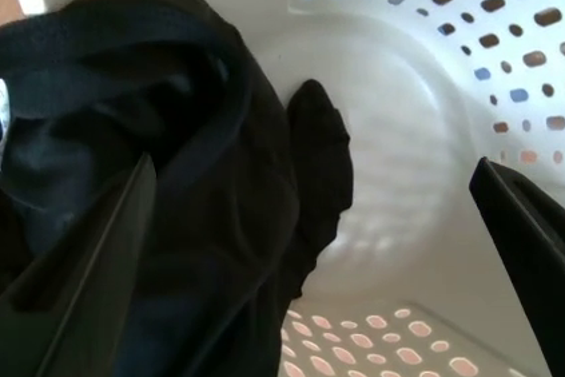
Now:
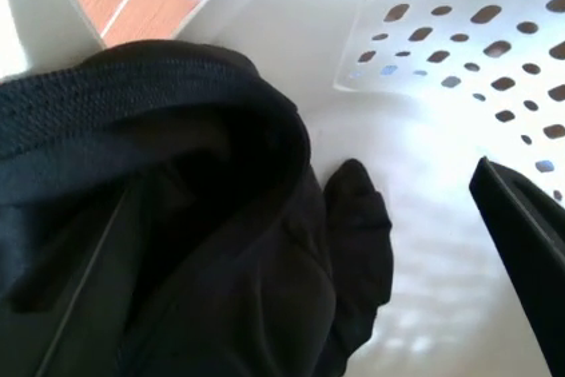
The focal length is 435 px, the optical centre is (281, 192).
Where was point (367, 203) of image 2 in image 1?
[326, 119]
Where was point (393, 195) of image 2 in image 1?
[351, 112]
